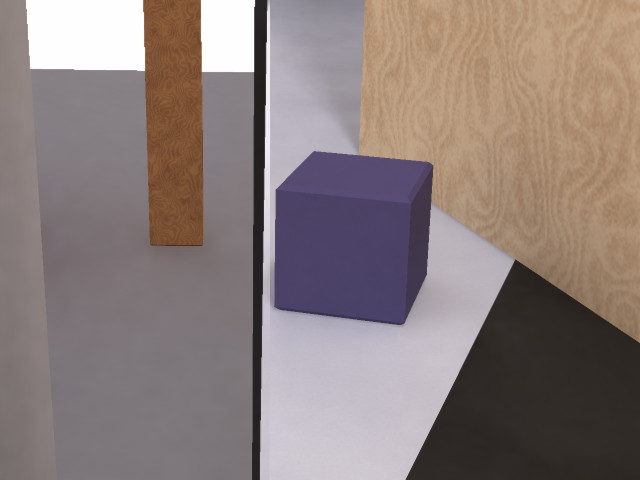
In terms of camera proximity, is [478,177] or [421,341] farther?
[478,177]

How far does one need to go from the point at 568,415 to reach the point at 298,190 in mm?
90

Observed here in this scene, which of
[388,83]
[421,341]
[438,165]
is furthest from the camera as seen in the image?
[388,83]

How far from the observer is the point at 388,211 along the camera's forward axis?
0.956 feet

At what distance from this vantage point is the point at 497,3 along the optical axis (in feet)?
1.125

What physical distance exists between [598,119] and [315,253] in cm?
8.3

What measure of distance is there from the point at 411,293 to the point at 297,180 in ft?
0.142

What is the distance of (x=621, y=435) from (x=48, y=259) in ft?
8.552

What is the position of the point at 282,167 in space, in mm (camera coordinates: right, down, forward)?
(-14, -28, 436)

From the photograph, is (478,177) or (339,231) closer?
(339,231)

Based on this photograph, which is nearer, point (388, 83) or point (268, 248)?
point (268, 248)

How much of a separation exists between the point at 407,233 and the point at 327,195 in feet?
0.075

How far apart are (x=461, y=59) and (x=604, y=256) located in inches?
3.68

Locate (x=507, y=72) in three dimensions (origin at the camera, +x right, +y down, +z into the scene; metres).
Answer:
(0.056, -0.050, 0.342)

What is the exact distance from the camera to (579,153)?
311 millimetres

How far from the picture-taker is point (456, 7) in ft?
1.204

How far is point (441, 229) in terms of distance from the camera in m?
0.375

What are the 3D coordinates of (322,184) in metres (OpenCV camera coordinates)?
(0.001, -0.014, 0.298)

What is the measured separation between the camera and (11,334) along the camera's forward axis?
0.841m

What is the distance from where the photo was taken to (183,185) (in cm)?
280.5

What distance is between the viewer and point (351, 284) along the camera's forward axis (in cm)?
30.1

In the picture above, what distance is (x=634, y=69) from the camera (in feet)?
0.934

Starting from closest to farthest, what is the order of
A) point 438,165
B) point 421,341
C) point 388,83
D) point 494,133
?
point 421,341, point 494,133, point 438,165, point 388,83
